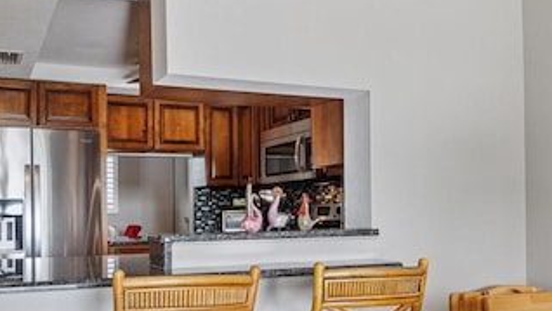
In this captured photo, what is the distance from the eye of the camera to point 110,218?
15.2 feet

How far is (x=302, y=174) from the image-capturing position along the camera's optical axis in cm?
401

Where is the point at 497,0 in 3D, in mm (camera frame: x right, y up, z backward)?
(1032, 724, -3010)

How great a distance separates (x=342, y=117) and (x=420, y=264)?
1.03m

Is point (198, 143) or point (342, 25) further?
point (198, 143)

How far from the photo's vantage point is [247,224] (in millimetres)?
2499

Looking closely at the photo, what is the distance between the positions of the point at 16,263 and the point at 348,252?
1.45 meters

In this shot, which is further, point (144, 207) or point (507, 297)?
point (144, 207)

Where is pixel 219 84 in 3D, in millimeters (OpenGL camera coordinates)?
(-235, 285, -2349)

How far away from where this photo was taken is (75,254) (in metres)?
4.05

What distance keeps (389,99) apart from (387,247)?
0.65m

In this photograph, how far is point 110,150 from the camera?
14.8 ft

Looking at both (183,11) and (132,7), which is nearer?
(183,11)

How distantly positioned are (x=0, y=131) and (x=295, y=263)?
2610 mm

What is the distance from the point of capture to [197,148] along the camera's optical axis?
4.79 meters

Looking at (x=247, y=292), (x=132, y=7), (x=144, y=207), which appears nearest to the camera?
(x=247, y=292)

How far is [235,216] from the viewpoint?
15.8ft

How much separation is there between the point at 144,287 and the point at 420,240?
5.23ft

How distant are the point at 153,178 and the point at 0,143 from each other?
1.30 meters

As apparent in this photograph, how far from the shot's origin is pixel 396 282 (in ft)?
5.92

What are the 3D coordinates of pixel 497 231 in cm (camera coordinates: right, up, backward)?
(104, -37, -290)

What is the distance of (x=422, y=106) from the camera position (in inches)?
108

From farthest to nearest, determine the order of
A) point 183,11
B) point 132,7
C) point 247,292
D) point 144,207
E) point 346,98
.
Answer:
point 144,207
point 132,7
point 346,98
point 183,11
point 247,292
